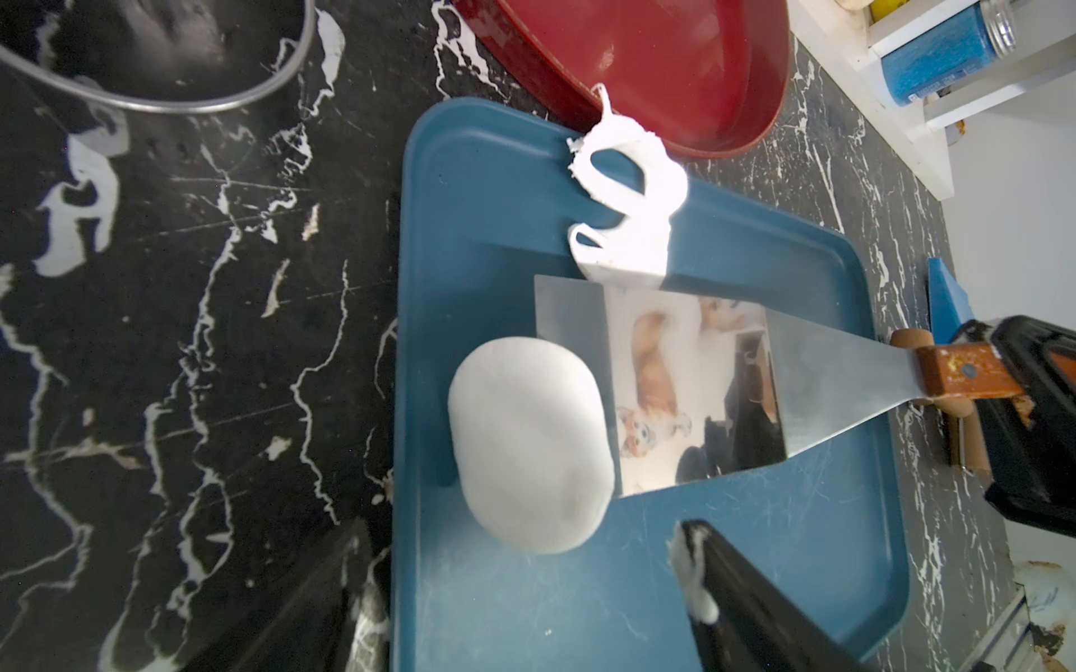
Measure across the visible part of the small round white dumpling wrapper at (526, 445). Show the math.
Physical size ≈ 4.7 cm
Edges: (455, 458), (605, 432)
Size in pixels = sqrt((605 - 455)^2 + (458 - 432)^2) = 152 px
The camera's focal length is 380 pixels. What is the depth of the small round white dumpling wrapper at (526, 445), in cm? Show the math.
Distance from the camera = focal length * physical size / size in pixels = 380 * 4.7 / 152 = 11.8 cm
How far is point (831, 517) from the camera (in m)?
0.256
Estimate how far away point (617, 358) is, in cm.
13.9
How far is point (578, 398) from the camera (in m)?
0.114
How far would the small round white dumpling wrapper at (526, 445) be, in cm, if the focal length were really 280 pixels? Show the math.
Distance from the camera = focal length * physical size / size in pixels = 280 * 4.7 / 152 = 8.7 cm
